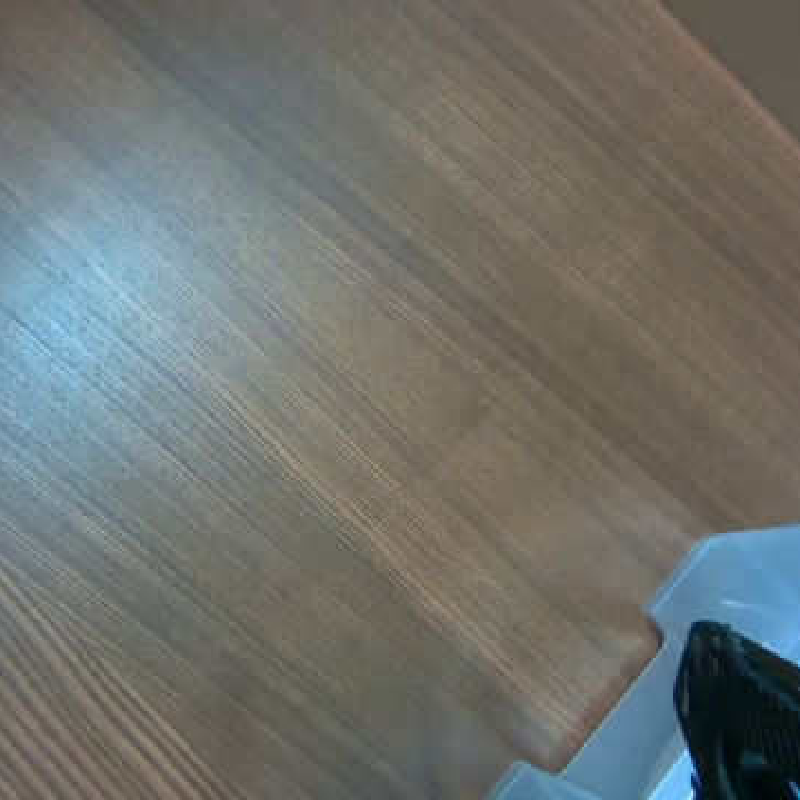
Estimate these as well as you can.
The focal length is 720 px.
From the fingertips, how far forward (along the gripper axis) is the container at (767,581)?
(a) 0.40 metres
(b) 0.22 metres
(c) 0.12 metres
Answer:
b
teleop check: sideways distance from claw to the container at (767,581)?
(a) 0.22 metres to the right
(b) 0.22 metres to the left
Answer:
a
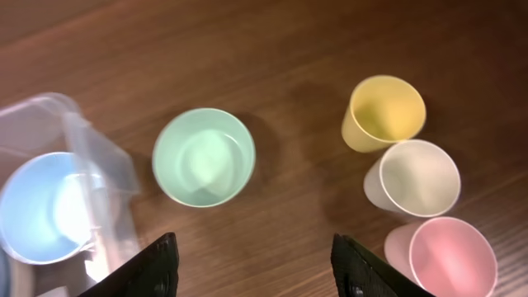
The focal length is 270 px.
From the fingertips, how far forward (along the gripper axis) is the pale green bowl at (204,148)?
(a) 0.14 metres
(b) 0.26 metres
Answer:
b
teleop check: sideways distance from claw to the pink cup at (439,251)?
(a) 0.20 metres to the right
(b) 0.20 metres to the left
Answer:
a
